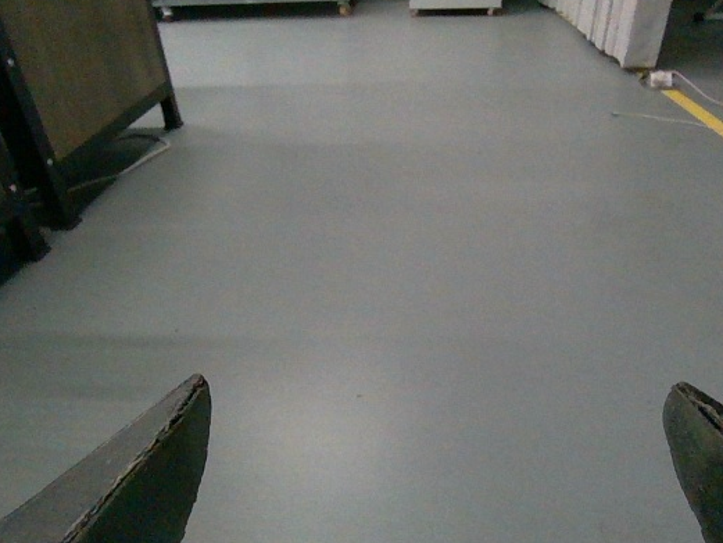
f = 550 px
Along the viewing direction, how far away is the point at column 18, row 93? -> Around 104.2 centimeters.
Along the viewing direction, how far away is the point at column 0, row 46? -> Around 100.1 centimeters.
Along the viewing direction, how far away is the point at column 10, row 204? -> Around 106.8 centimeters.
Along the viewing direction, how far away is the point at column 4, row 135? -> Around 107.4 centimeters.
Along the viewing direction, how far away is the point at column 167, row 482? -> Around 8.3 centimeters.
Along the viewing direction, how far away is the point at column 18, row 78? -> Around 104.3 centimeters.
The point at column 138, row 465 from the point at column 10, row 204, distance? -> 118.4 centimeters or so.
